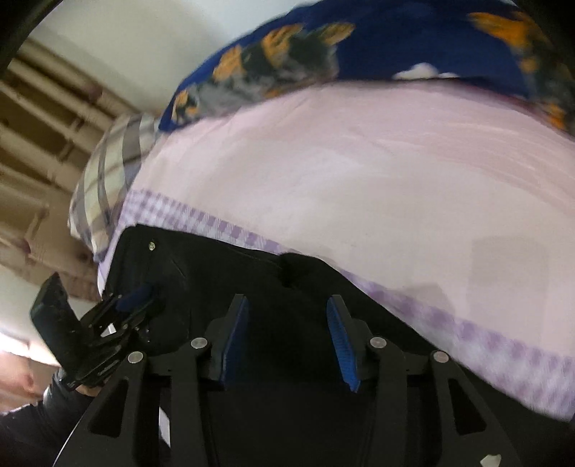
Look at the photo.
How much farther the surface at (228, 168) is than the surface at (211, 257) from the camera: 73 mm.
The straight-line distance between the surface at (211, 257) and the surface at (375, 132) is 187 mm.
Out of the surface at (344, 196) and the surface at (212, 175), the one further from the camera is the surface at (212, 175).
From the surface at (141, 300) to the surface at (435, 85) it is 400 mm.
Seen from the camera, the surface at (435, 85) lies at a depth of 152 mm.
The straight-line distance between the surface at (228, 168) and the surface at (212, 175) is 30 mm.
